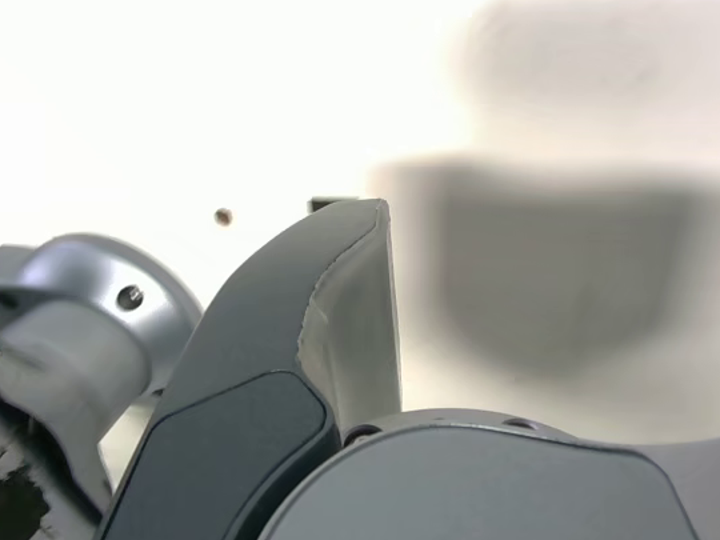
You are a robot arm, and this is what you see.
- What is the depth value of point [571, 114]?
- 17 cm.
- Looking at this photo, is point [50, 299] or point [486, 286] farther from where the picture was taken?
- Point [50, 299].
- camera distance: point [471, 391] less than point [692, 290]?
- No.
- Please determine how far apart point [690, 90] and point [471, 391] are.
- 15 cm.
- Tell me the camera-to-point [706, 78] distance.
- 15 cm.
